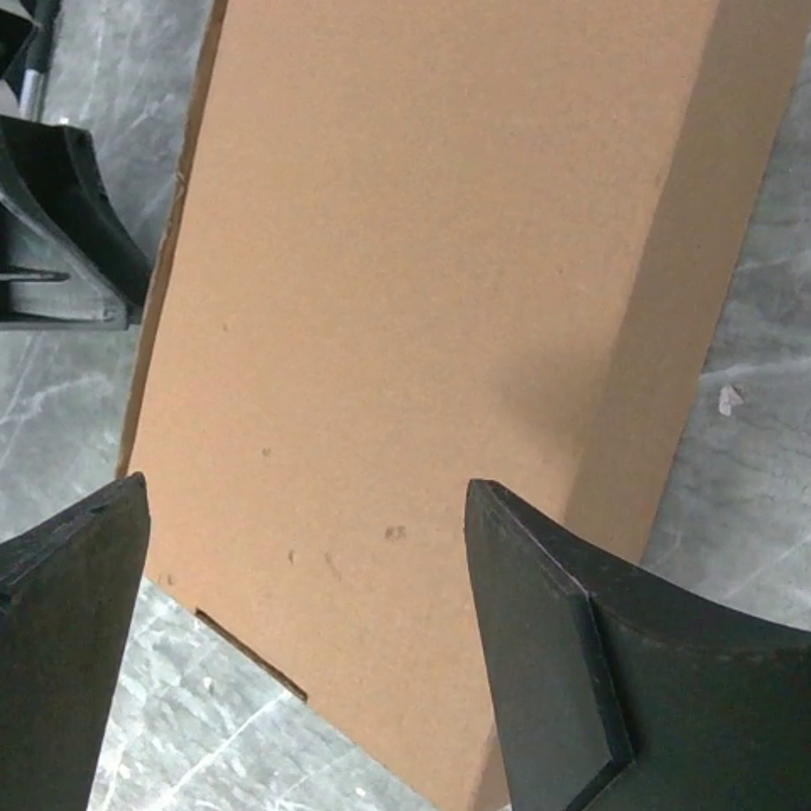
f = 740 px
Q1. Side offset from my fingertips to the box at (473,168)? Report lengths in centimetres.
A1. 4.3 cm to the right

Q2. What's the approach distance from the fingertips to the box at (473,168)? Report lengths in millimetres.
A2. 97 mm

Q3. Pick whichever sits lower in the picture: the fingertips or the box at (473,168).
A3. the fingertips

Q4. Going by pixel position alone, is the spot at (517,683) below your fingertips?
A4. yes

